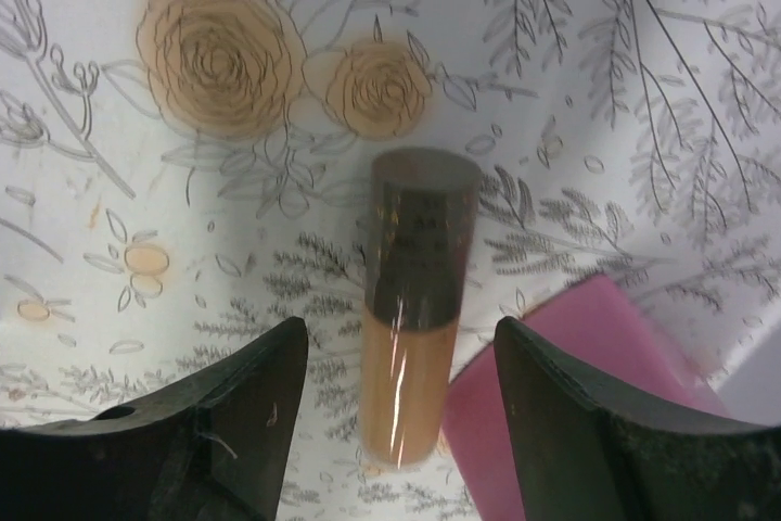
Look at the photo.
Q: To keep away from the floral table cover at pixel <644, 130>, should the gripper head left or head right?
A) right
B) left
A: B
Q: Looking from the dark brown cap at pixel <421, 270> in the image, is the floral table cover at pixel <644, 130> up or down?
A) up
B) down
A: A
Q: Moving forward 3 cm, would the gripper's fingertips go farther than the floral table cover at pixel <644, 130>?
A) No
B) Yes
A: A
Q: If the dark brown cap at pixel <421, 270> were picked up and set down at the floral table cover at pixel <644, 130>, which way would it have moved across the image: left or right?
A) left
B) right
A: B
